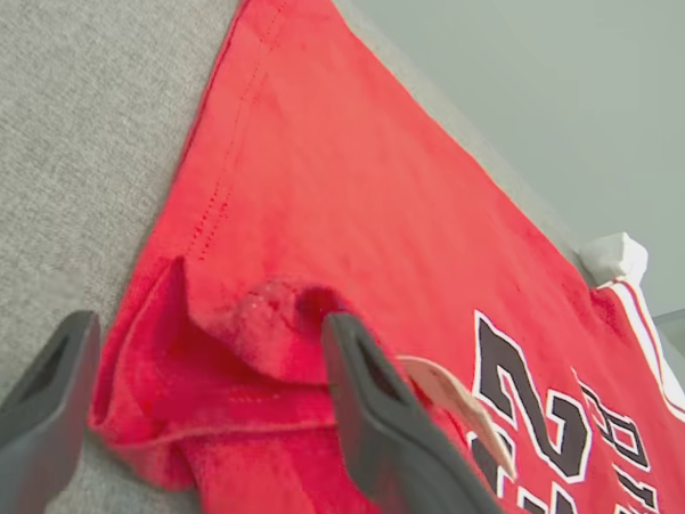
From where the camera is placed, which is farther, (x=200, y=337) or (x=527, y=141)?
(x=527, y=141)

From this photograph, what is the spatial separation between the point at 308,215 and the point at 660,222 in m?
0.763

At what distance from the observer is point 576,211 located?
0.831m

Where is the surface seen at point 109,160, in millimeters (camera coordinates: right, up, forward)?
(-61, 27, 141)

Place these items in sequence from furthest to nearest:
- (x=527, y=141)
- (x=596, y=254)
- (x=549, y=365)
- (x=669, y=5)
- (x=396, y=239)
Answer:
(x=527, y=141)
(x=669, y=5)
(x=596, y=254)
(x=549, y=365)
(x=396, y=239)

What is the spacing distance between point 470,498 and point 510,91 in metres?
0.697

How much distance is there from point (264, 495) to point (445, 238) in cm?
15.6

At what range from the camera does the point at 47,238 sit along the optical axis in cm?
12.0

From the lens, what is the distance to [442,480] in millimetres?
73

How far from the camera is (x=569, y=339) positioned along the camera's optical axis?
30.9 cm

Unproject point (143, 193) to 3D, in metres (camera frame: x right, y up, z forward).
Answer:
(-0.053, 0.018, 0.145)

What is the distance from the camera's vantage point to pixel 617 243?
15.62 inches

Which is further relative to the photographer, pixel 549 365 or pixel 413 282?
pixel 549 365

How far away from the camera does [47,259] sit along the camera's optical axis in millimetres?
118

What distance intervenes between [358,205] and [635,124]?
619 millimetres

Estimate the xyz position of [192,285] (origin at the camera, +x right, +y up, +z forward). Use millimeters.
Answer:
(-38, -7, 140)

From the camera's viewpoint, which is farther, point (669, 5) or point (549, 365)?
point (669, 5)

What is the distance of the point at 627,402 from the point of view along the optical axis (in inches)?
12.98

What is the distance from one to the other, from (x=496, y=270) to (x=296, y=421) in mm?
177

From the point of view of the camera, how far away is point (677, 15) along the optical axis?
64.5 centimetres

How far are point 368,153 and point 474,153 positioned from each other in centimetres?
13.6

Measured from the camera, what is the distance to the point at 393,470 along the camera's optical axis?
0.249 feet

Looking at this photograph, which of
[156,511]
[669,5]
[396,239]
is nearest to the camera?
[156,511]
